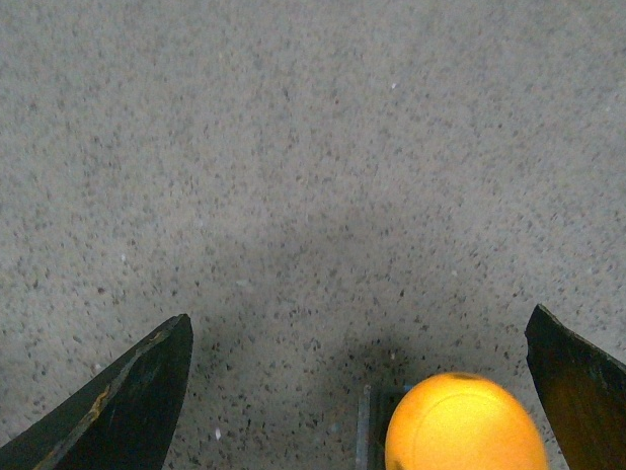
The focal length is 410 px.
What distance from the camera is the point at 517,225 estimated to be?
20.4 cm

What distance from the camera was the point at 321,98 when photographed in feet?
0.760

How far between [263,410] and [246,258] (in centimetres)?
6.5

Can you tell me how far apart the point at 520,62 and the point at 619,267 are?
144 millimetres

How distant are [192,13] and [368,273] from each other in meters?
0.200

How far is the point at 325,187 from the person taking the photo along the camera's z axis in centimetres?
20.5

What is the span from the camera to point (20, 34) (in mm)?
236

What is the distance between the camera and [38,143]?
20.2cm

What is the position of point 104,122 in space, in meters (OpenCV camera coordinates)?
(-0.109, -0.059, 0.211)

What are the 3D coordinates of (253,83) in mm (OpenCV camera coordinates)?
(-34, -87, 233)

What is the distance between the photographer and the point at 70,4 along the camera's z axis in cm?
25.0

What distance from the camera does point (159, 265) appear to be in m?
0.180

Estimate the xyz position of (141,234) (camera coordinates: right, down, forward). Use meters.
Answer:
(-0.079, 0.000, 0.185)

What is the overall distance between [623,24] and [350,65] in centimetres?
20.8

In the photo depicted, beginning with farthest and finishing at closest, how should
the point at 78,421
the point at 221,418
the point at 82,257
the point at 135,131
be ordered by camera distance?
the point at 135,131, the point at 82,257, the point at 221,418, the point at 78,421

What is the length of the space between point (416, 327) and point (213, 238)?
101 mm

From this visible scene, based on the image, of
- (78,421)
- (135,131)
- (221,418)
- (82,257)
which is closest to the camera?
(78,421)

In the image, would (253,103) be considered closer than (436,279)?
No

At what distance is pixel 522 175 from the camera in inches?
8.61

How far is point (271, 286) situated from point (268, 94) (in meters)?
0.114

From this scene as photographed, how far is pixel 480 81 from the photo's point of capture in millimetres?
249

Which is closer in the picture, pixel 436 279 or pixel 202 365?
pixel 202 365

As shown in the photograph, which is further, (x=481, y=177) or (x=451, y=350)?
(x=481, y=177)
